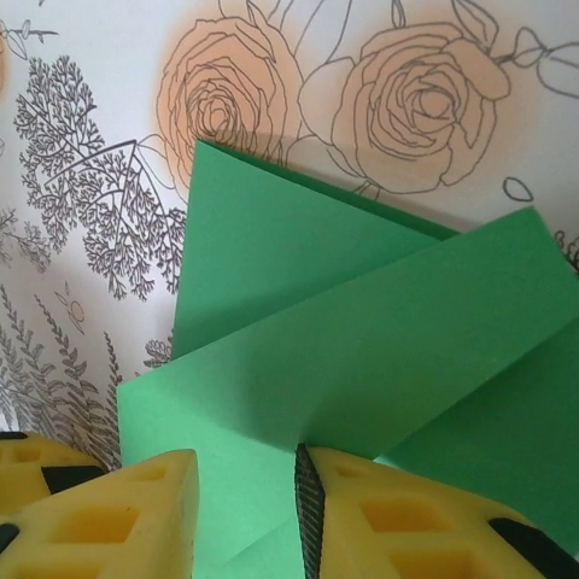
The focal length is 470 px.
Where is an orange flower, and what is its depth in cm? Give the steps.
Position in the image: (232, 81)
Opposite edges: (197, 22), (246, 151)
Size in the image = √((246 − 197)² + (151 − 22)²) = 138 px
Real size ≈ 2.9 cm
Depth = focal length × real size / size in the image = 470 × 2.9 / 138 = 9.9 cm
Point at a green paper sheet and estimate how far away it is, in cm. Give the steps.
Position in the image: (320, 373)
Opposite edges: (306, 301), (397, 443)
Size in the image = √((397 − 306)² + (443 − 301)²) = 169 px
Real size ≈ 2.9 cm
Depth = focal length × real size / size in the image = 470 × 2.9 / 169 = 8.1 cm
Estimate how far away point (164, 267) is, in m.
0.125
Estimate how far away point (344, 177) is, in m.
0.086
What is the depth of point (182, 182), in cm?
11.2
